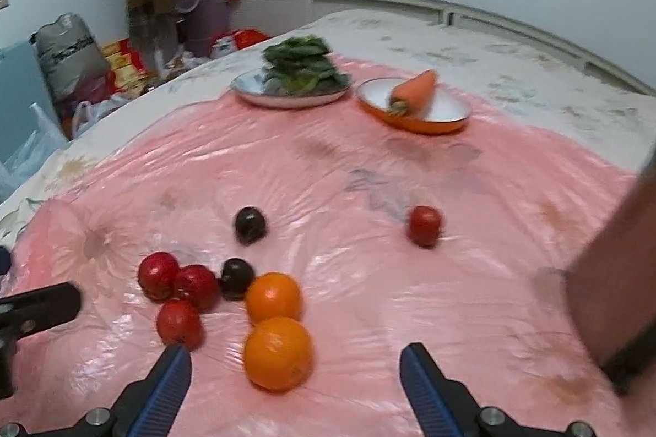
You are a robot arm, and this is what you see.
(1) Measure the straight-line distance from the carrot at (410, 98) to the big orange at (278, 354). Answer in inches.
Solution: 14.6 inches
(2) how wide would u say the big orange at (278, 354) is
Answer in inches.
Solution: 1.6 inches
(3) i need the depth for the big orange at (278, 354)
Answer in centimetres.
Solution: 18.4 centimetres
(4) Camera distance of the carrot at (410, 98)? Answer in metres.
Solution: 0.393 metres
